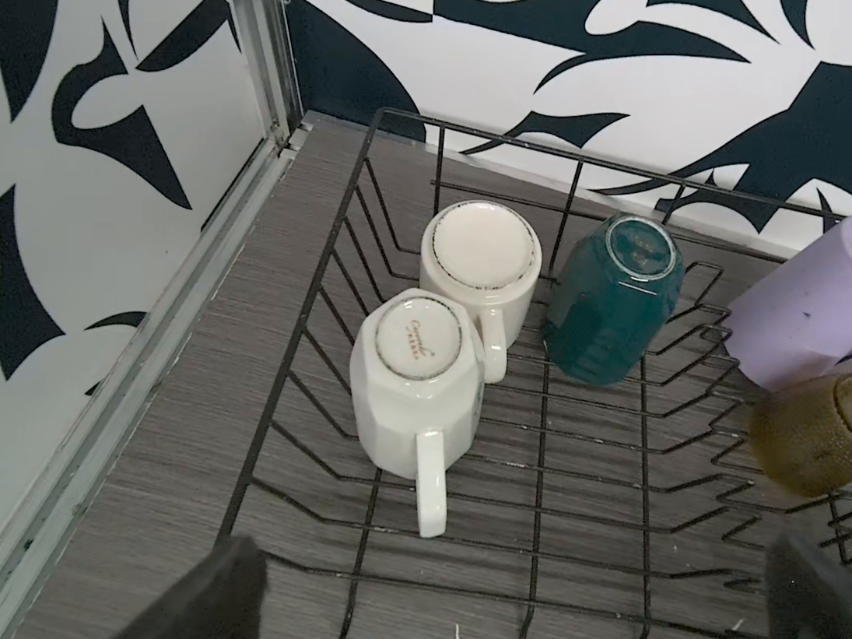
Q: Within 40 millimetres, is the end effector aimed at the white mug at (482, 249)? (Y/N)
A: N
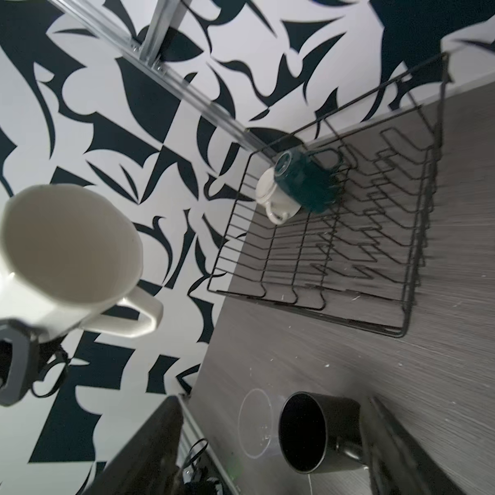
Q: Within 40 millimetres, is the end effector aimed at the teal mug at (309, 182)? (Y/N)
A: N
